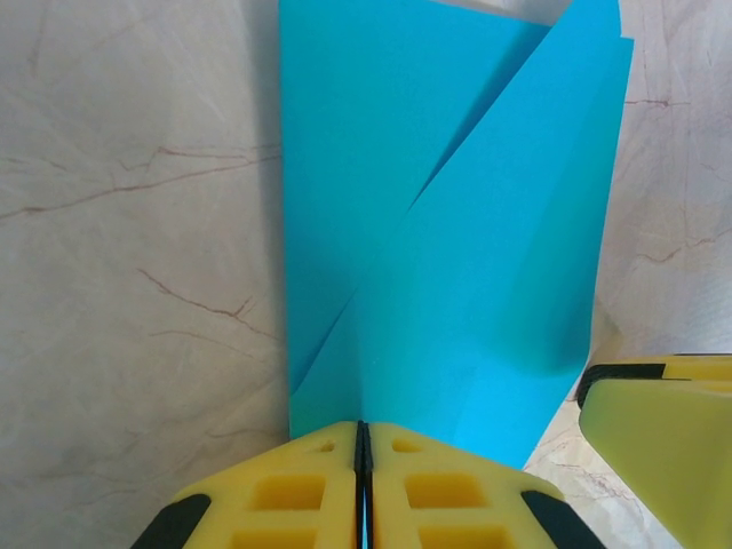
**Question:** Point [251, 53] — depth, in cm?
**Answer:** 6 centimeters

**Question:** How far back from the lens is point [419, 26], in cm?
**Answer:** 8 centimeters

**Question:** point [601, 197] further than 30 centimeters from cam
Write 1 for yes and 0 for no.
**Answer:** 0

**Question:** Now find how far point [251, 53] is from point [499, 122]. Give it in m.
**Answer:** 0.05 meters

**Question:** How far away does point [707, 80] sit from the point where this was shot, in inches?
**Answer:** 5 inches

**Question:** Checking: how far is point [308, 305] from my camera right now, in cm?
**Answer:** 8 centimeters

